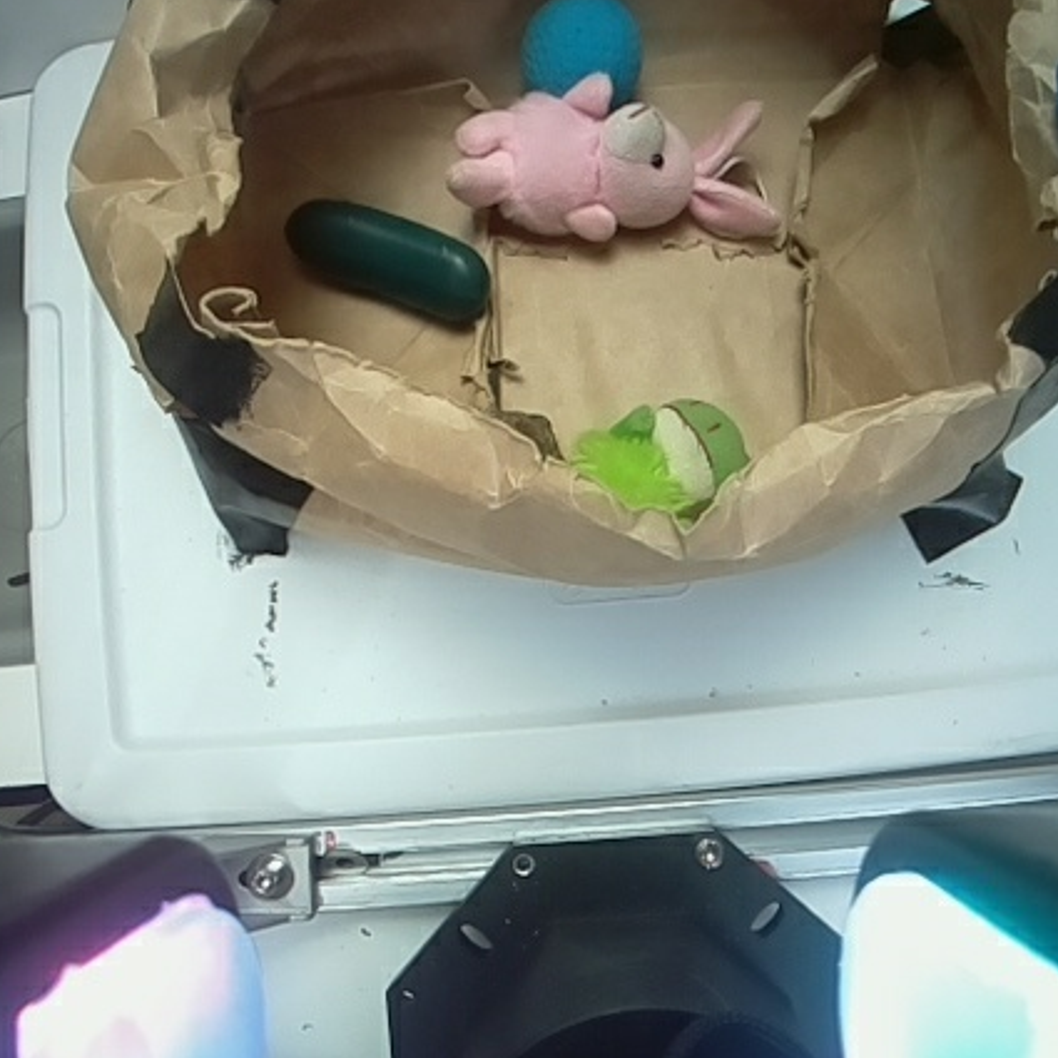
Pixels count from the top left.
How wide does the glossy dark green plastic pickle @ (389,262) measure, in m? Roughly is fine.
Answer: About 0.03 metres
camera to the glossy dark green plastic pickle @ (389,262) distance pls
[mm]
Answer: About 268 millimetres
